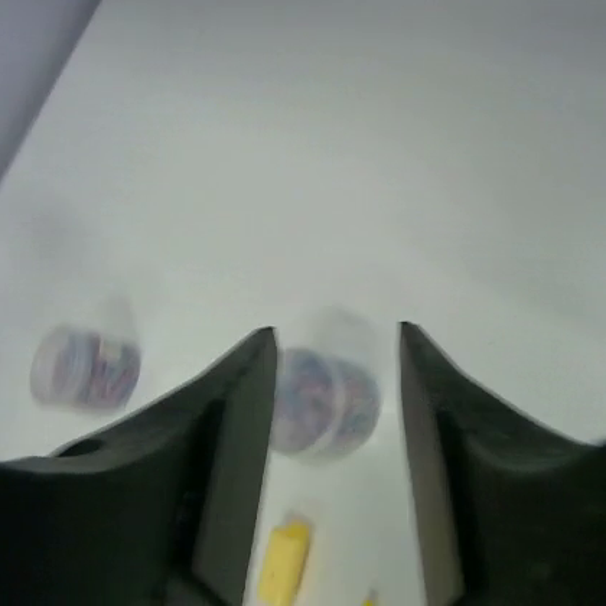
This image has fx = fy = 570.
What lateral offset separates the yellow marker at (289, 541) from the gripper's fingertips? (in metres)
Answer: Roughly 0.035 m to the left for the yellow marker at (289, 541).
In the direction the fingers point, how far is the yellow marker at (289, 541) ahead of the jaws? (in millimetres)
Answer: I'd say 8 mm.
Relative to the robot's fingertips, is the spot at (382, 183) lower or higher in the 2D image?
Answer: In the 2D image, the spot at (382, 183) appears higher than the robot's fingertips.
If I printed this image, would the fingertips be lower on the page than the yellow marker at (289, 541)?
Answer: No.
